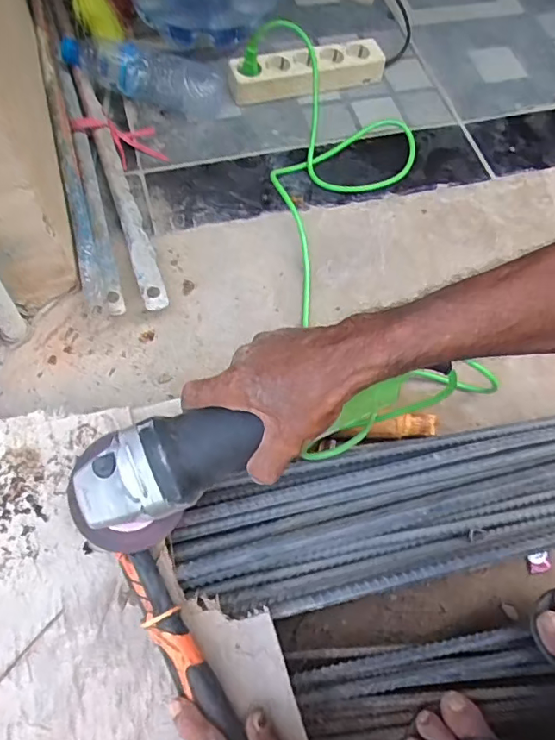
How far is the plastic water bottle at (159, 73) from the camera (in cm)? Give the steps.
Edges: (60, 53), (235, 107)
Physical size ≈ 25.8 cm
Size in pixels = √((235 - 60)² + (107 - 53)²) = 183 px
Focal length ≈ 530 px
Depth = focal length × physical size / size in pixels = 530 × 25.8 / 183 = 74.7 cm
